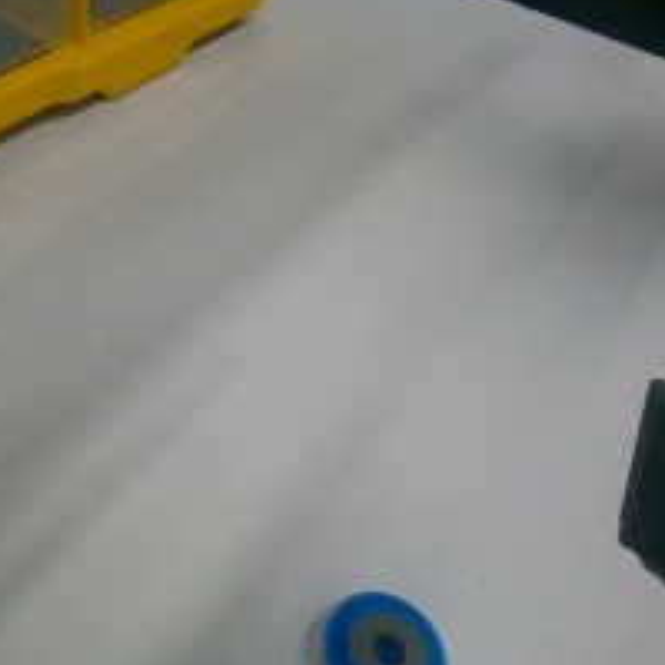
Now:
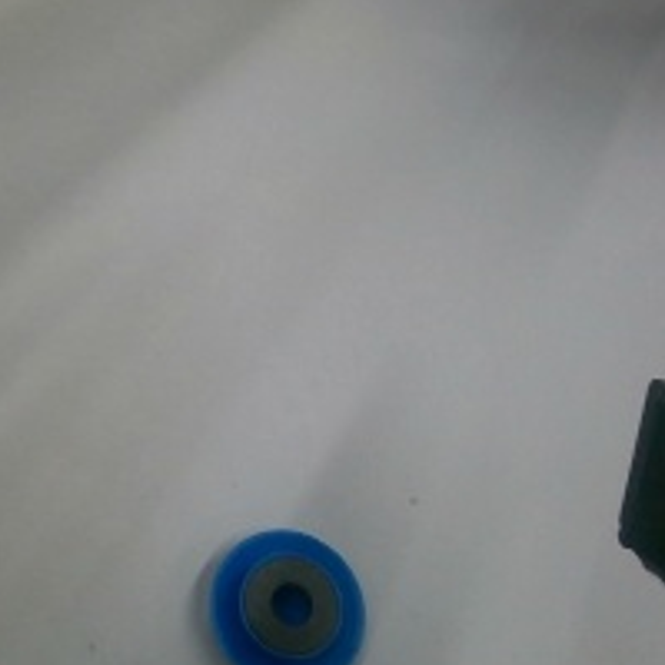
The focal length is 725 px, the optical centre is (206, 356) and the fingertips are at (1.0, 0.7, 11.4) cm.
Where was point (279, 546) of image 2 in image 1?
[376, 604]
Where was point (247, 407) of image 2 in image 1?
[345, 493]
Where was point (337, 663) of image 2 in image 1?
out of view
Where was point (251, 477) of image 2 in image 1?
[349, 549]
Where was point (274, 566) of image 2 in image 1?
[373, 619]
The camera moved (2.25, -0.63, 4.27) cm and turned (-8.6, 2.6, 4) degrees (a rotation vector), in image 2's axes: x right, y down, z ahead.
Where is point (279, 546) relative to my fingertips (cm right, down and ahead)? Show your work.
Same point in image 1: (376, 604)
Lens distortion: small
Without the rotation = (376, 604) rotated by (8.6, -2.6, -4) degrees = (348, 475)
Shift in y = 475 - 546 = -71 px
Pixels from centre = 475 - 356 = 119 px
Depth = (focal length * move down - pixels from centre * move ahead) / shift = (725 * (-0.63) - 119 * 4.27) / (-71) = (-456.75 - 508.13) / (-71) = -964.88 / (-71) = 13.6 cm
Right of the camera = (x - centre x) * depth / focal length = (279 - 206) * 13.6 / 725 = 1.4 cm
Down from the camera = (y - centre y) * depth / focal length = (546 - 356) * 13.6 / 725 = 3.6 cm
Offset = (right, down, depth) - fingertips = (1.4, 3.6, 13.6) - (1.0, 0.7, 11.4) = (0.4, 2.9, 2.2) cm
If I closed now, would that point be between the fingertips? no
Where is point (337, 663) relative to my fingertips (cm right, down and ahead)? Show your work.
Same point in image 1: out of view, so can't triangulate
Depth ≈ 13.0 cm
Right of the camera = (x - centre x) * depth / focal length = (337 - 206) * 13.0 / 725 = 2.3 cm
Down from the camera = (y - centre y) * depth / focal length = (663 - 356) * 13.0 / 725 = 5.5 cm
Offset = (right, down, depth) - fingertips = (2.3, 5.5, 13.0) - (1.0, 0.7, 11.4) = (1.3, 4.8, 1.6) cm
If I closed now, would that point be between the fingertips? no
